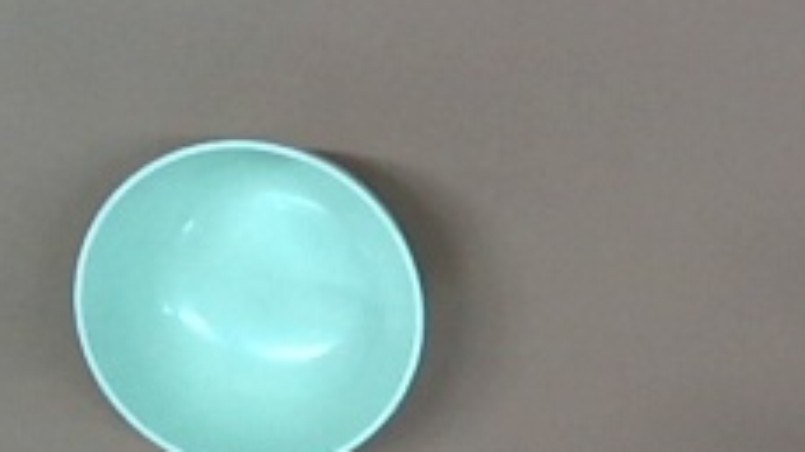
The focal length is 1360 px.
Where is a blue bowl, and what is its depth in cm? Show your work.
Location: (250, 303)
Opposite edges: (75, 308), (421, 308)
Size in pixels = 421 - 75 = 346 px
Real size ≈ 13.5 cm
Depth = focal length * real size / size in pixels = 1360 * 13.5 / 346 = 53.1 cm
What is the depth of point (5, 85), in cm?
55.6
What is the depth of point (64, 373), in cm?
58.4
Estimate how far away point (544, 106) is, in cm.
55.2
